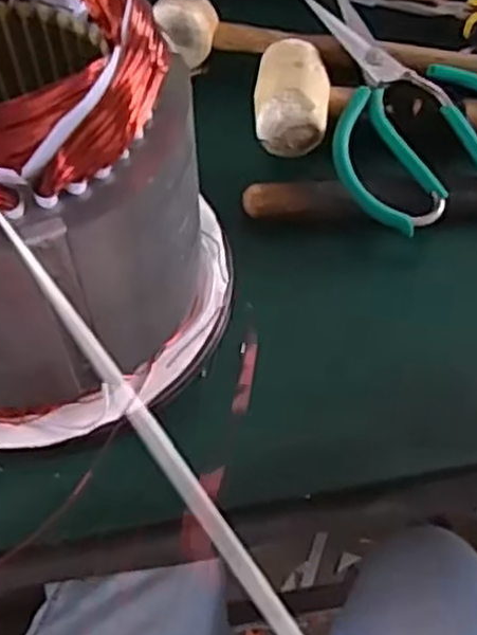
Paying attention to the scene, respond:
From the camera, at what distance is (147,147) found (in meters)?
0.297

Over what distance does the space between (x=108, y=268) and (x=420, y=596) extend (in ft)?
1.191

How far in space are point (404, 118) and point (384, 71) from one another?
0.031 metres

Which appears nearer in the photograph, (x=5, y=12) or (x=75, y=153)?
(x=75, y=153)

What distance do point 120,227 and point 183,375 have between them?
0.121 metres

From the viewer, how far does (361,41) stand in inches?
19.33

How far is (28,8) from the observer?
338 mm

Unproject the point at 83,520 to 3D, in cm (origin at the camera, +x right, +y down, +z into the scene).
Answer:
(-7.0, 9.1, 35.6)

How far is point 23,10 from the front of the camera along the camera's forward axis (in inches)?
13.31

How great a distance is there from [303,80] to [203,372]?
0.189 metres

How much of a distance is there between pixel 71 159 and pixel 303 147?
0.227 m

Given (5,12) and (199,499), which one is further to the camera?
(5,12)

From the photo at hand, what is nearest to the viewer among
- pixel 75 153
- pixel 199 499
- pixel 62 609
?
pixel 199 499

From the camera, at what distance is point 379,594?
0.555 metres

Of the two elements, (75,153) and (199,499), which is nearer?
(199,499)

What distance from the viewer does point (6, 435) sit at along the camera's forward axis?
0.374 metres

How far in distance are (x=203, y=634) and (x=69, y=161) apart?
16.03 inches

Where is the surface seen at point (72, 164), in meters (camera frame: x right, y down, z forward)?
(-0.056, -0.052, 0.269)

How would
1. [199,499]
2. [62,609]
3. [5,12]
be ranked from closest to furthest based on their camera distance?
1. [199,499]
2. [5,12]
3. [62,609]

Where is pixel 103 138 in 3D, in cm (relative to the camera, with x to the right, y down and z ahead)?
(-4.6, -6.1, 27.0)

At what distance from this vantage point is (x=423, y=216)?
44.1 cm

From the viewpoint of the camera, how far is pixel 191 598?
562mm

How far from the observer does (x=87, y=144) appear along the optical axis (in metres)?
0.268
